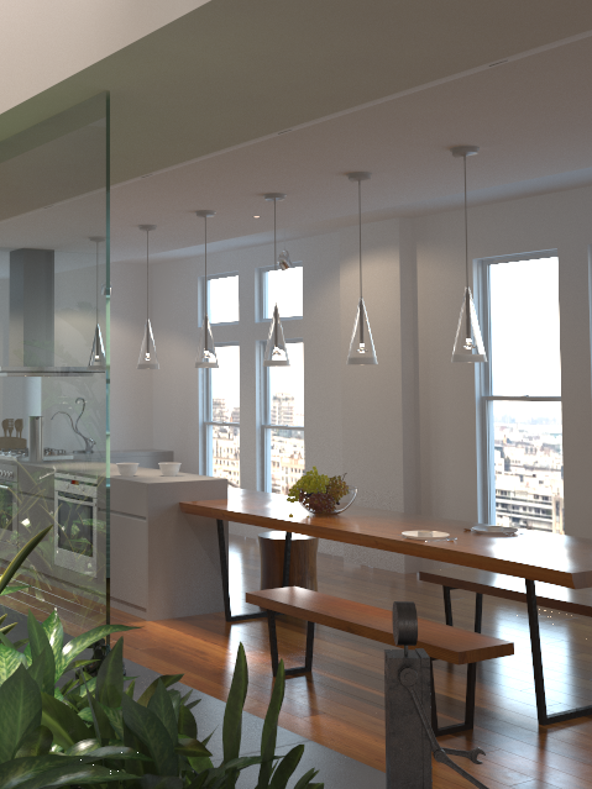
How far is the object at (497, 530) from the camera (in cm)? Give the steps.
Edge pixels: (470, 529), (517, 532)
Real span ≈ 23.2 cm
Span in pixels = √((517 − 470)² + (532 − 529)²) = 47 px
Focal length ≈ 1100 px
Depth = focal length × real span / span in pixels = 1100 × 23.2 / 47 = 543.0 cm
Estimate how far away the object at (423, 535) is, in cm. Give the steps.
Edge pixels: (401, 535), (450, 535)
Real span ≈ 23.3 cm
Span in pixels = 450 − 401 = 49 px
Depth = focal length × real span / span in pixels = 1100 × 23.3 / 49 = 523.1 cm
